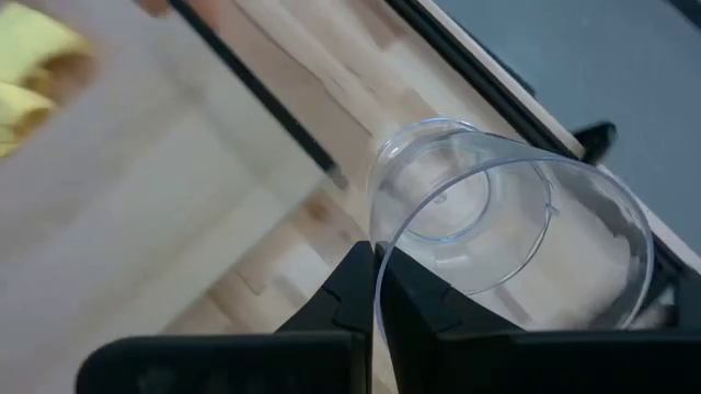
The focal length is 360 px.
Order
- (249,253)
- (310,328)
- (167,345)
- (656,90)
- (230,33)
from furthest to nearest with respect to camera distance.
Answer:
(656,90) > (230,33) > (249,253) > (310,328) > (167,345)

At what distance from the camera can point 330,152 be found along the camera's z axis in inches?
17.21

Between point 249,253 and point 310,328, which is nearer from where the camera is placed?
point 310,328

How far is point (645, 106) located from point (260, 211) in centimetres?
158.3

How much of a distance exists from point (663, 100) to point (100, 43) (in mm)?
1710

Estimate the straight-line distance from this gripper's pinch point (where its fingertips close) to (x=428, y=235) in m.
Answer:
0.075

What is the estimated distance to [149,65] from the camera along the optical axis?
29.8 cm

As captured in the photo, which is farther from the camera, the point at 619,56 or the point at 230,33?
the point at 619,56

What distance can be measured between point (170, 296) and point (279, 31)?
339mm

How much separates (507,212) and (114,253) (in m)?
0.294

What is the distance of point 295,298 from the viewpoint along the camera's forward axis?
1.393 ft

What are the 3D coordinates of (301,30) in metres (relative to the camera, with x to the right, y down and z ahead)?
(-0.060, -0.210, 0.450)

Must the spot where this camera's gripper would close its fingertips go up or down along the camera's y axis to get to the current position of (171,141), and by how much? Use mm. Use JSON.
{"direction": "up", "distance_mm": 63}

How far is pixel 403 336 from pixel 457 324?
0.068 ft

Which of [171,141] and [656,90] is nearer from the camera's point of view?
[171,141]

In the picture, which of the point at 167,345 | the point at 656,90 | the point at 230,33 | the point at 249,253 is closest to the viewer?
the point at 167,345

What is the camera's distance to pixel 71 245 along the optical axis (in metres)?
0.290

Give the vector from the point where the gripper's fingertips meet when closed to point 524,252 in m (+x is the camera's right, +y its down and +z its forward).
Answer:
(0.078, 0.010, 0.071)

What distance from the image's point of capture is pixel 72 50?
0.443 m

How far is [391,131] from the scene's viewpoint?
43.5 cm

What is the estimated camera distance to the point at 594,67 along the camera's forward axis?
1321mm

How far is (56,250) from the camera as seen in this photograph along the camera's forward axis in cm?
29.1

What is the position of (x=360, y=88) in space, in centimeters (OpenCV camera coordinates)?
(1.4, -13.4, 44.1)

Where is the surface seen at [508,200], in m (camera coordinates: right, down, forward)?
(0.080, 0.002, 0.179)

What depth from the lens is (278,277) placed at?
1.402ft

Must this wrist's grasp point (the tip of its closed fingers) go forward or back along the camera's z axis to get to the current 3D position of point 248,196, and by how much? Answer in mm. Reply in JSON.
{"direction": "forward", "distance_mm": 177}

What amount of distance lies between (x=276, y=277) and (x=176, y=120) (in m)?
0.215
